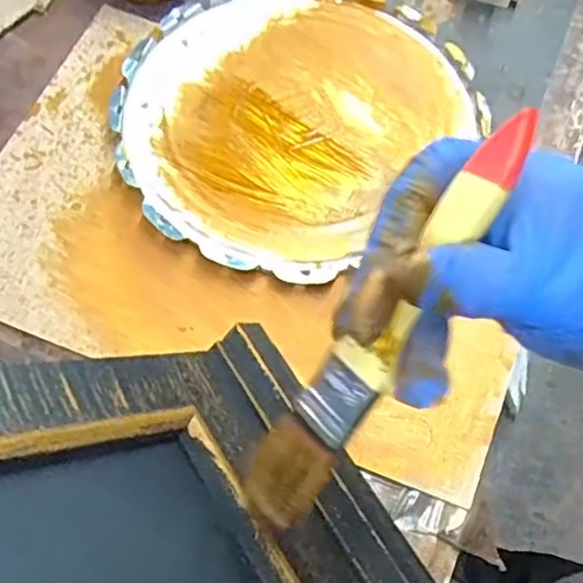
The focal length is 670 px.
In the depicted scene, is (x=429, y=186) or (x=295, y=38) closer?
(x=429, y=186)

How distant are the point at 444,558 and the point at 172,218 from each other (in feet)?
1.045

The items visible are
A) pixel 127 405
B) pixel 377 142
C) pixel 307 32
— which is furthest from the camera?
pixel 307 32

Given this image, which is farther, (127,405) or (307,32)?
(307,32)

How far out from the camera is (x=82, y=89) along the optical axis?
0.603m

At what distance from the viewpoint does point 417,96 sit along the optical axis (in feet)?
1.945

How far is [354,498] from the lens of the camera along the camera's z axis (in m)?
0.301

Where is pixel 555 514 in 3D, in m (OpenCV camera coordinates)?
(0.459, 0.389, 1.134)

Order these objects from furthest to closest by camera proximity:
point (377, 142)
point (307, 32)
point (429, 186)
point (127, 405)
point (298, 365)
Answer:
1. point (307, 32)
2. point (377, 142)
3. point (298, 365)
4. point (127, 405)
5. point (429, 186)

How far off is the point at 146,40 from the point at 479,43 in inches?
11.82

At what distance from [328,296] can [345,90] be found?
0.200 meters

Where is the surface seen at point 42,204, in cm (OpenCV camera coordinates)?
(-19.9, -6.9, 54.8)

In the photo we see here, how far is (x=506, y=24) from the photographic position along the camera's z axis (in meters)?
0.642

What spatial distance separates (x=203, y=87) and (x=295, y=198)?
0.136 metres

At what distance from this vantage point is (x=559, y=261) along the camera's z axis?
0.199 metres

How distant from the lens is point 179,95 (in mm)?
588

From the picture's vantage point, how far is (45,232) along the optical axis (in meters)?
0.535

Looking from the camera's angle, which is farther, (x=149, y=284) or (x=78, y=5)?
(x=78, y=5)

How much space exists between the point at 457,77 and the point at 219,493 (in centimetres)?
46.9

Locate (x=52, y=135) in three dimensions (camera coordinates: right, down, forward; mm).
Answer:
(-200, -130, 580)

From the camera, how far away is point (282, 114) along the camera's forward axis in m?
0.581

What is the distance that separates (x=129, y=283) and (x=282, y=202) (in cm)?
13.5

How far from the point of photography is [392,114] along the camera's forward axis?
584 millimetres
